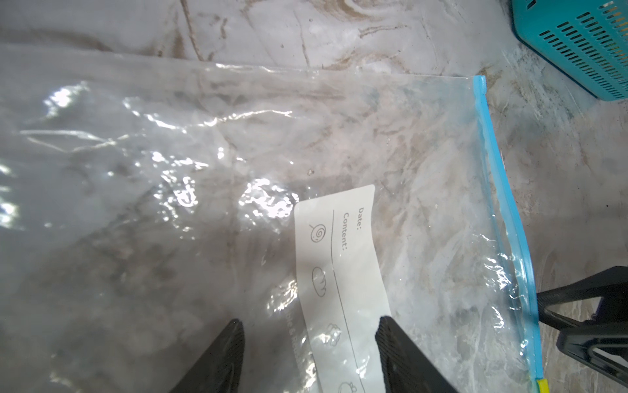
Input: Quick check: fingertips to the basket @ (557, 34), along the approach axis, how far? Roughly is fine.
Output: 23cm
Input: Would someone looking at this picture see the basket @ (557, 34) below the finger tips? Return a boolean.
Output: false
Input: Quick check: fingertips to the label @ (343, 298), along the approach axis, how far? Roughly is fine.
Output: 3cm
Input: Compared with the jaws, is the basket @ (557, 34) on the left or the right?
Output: right
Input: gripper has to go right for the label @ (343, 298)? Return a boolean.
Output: true
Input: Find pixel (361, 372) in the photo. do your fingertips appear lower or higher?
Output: higher
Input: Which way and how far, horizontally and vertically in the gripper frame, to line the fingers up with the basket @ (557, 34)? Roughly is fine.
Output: 27cm to the right, 14cm up
